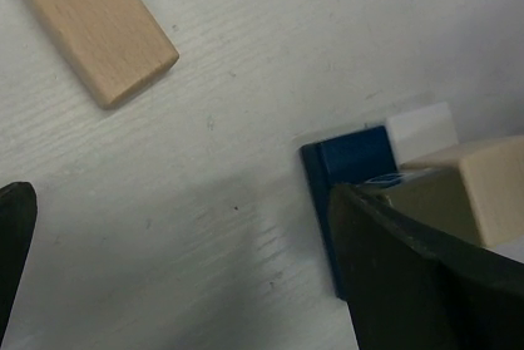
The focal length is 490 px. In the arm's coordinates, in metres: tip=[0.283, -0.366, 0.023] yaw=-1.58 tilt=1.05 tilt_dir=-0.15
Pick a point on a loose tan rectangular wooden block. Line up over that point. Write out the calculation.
Loose tan rectangular wooden block: pixel (89, 10)
Going straight down, the gripper lands at: (161, 221)
Gap right in the picture ≈ -0.029 m
Gap up in the picture ≈ 0.066 m
Picture right, in the arm's axes = (cos(yaw), sin(yaw)) = (cos(-1.58), sin(-1.58)) = (-0.009, -1.000)
Picture up, in the arm's axes = (-sin(yaw), cos(yaw)) = (1.000, -0.009)
Move = gap right * picture right + gap up * picture up = -0.029 * (-0.009, -1.000) + 0.066 * (1.000, -0.009) = (0.066, 0.028) m
New position = tip + move = (0.283, -0.366) + (0.066, 0.028) = (0.349, -0.338) m
Length of the move = sqrt(0.066^2 + 0.028^2) = 0.072 m
Lined up before moving (within 0.02 m)? 0.072 >= 0.02, so no
